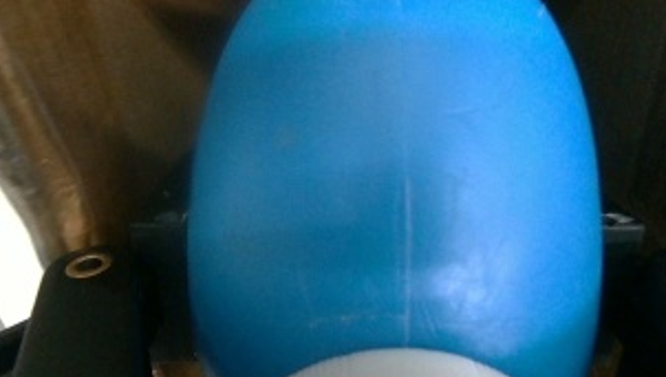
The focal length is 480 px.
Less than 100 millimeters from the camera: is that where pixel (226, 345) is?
Yes.
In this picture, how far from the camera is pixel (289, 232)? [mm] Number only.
66
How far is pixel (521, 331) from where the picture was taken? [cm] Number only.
6.5
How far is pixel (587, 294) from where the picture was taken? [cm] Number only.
7.2
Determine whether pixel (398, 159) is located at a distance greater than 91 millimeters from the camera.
No.
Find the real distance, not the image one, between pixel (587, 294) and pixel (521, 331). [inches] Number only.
0.6
